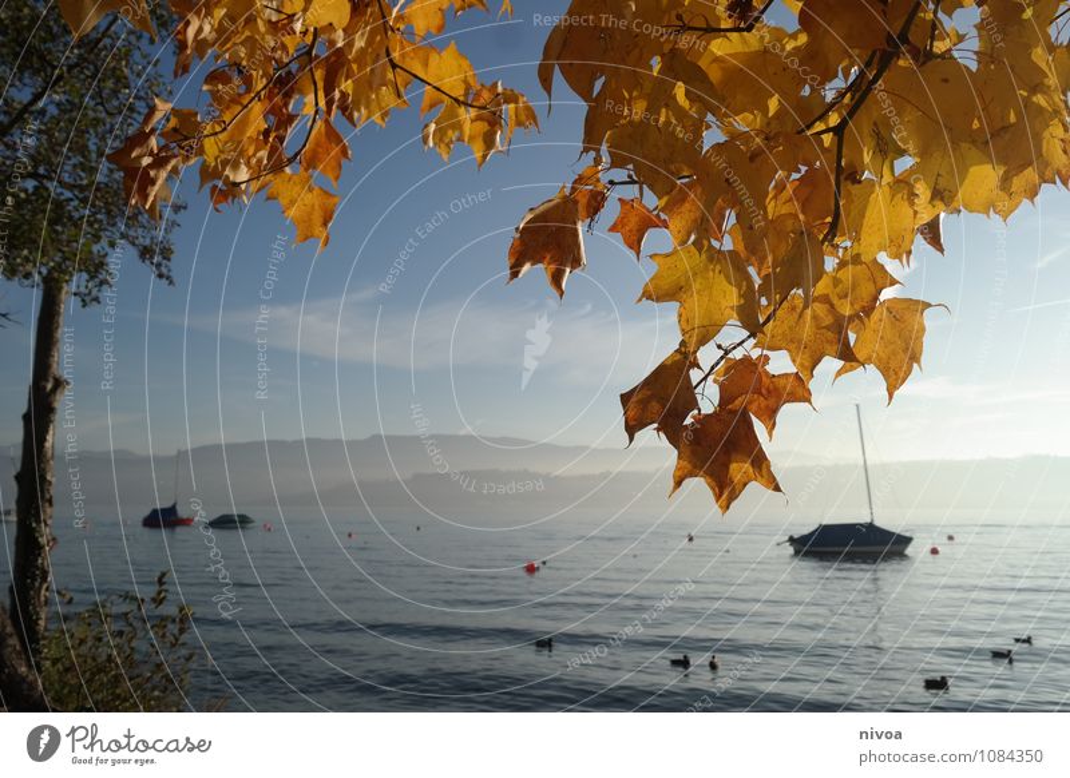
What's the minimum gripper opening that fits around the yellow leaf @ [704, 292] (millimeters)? 121 mm or so.
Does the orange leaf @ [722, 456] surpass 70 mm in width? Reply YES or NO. YES
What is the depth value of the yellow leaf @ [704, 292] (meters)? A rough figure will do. Roughly 0.93 m from the viewpoint.
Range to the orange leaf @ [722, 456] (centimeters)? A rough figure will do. It's 93 cm away.
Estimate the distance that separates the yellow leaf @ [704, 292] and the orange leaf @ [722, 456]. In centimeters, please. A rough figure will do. About 16 cm, straight-line.
